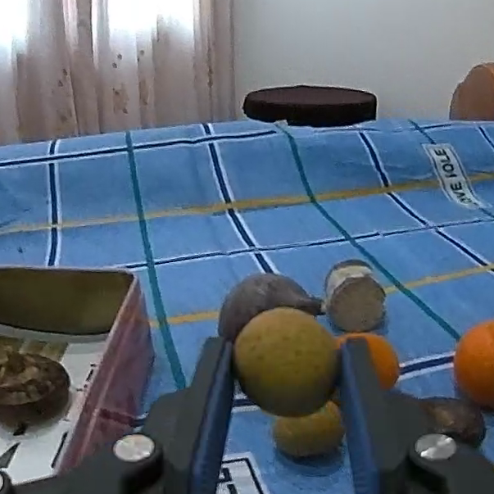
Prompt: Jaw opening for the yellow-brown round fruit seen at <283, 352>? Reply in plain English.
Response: 24 millimetres or so.

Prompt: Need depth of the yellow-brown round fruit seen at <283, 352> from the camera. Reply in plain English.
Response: Looks like 111 millimetres.

